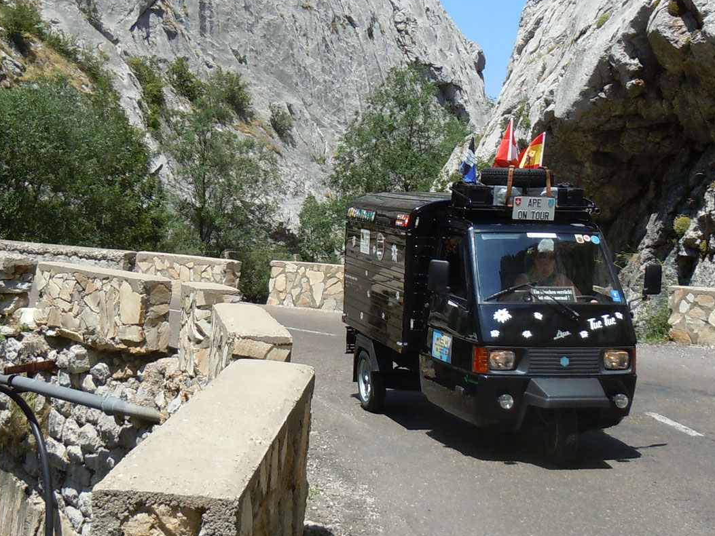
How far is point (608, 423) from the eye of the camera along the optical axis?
27.5 feet

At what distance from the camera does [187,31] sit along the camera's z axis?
5376cm

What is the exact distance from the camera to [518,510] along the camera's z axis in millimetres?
6928

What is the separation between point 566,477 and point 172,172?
2871 centimetres

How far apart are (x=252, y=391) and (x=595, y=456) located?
470 centimetres

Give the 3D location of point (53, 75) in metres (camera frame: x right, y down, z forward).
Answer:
(-13.24, -8.39, 38.22)

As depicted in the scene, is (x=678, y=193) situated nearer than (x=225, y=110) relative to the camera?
Yes

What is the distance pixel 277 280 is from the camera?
23.6 metres

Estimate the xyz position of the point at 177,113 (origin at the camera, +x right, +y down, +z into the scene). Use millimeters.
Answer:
(-8369, -7178, 41033)

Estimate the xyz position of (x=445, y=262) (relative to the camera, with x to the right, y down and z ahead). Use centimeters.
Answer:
(80, -6, 829)

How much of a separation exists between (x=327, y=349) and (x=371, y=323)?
185 inches

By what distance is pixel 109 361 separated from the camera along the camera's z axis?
7865mm

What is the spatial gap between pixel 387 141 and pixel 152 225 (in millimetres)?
14173

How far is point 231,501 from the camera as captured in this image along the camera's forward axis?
126 inches

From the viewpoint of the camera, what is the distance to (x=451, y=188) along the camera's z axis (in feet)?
30.4

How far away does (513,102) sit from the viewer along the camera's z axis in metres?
32.1

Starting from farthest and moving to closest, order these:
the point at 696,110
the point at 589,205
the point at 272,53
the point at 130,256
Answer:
the point at 272,53 → the point at 696,110 → the point at 130,256 → the point at 589,205

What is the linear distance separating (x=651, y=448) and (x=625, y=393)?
88 centimetres

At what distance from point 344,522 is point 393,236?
3.86 metres

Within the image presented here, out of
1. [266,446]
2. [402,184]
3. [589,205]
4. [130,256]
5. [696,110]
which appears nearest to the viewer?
[266,446]

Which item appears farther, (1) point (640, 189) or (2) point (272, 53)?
(2) point (272, 53)

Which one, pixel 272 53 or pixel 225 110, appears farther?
pixel 272 53

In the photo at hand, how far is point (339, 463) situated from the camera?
8.02 meters
